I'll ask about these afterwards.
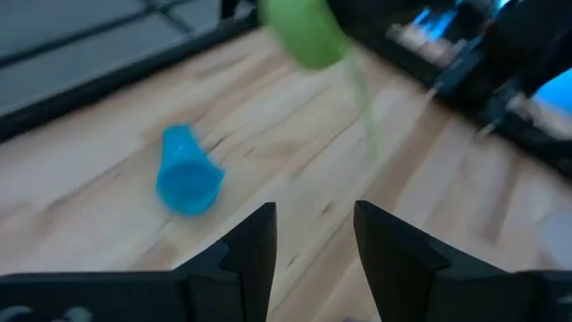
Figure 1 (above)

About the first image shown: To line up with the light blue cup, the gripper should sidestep left.
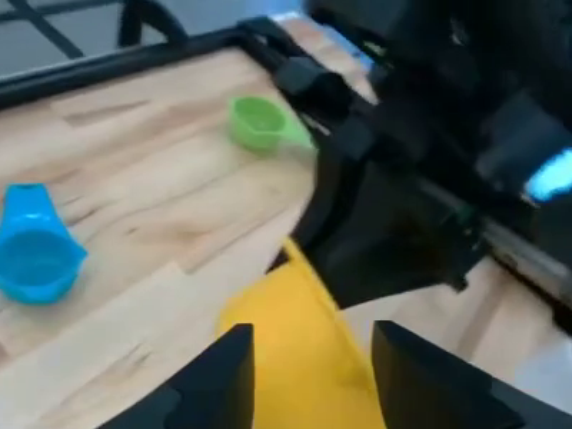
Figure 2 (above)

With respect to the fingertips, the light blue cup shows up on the left side of the frame.
